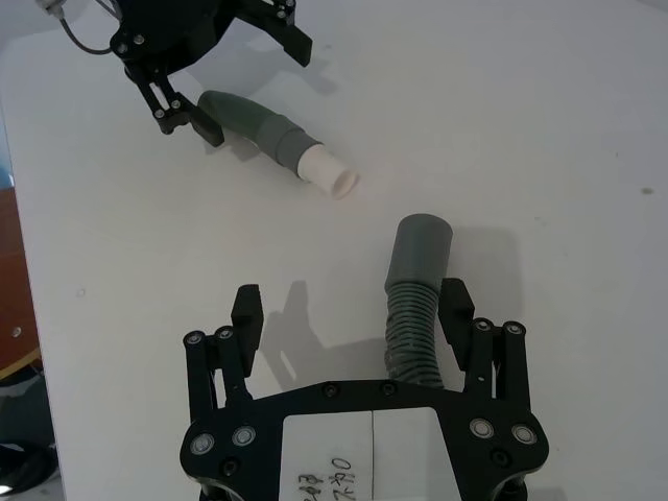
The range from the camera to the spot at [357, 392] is 11.7 centimetres.
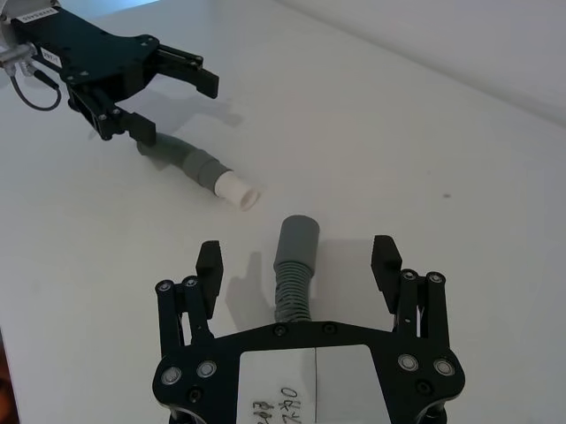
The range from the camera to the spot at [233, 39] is 44.9 centimetres.
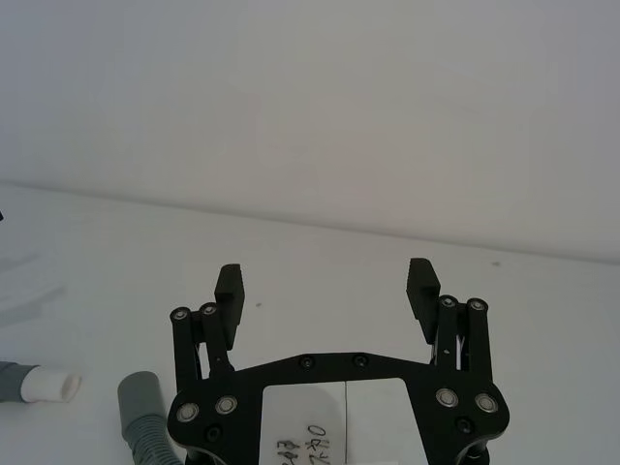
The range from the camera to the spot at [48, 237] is 42.4 centimetres.
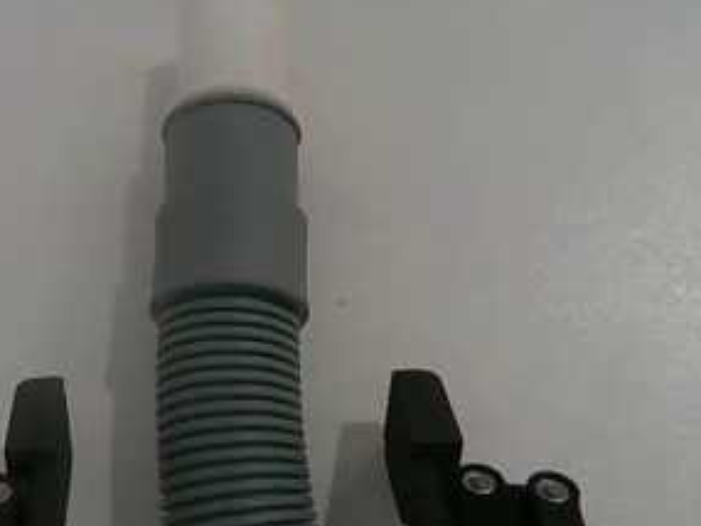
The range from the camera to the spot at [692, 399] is 18.2 centimetres.
